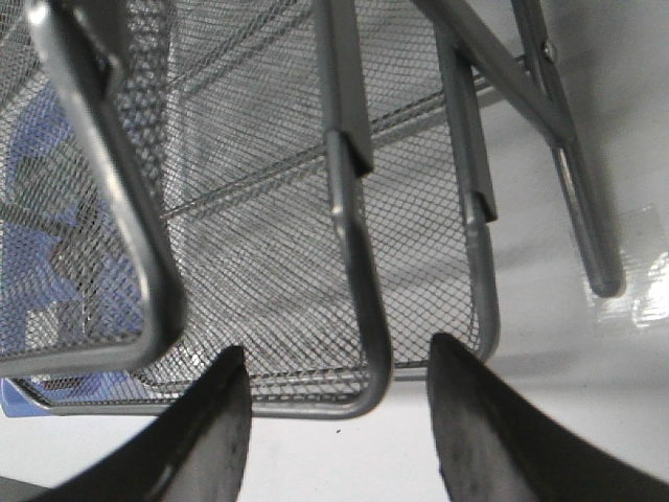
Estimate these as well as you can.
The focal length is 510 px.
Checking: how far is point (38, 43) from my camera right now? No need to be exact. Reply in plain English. Maybe 67 mm.
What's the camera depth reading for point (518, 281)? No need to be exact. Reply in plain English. The depth is 215 mm.
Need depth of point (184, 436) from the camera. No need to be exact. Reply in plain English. Point (184, 436) sits about 76 mm away.
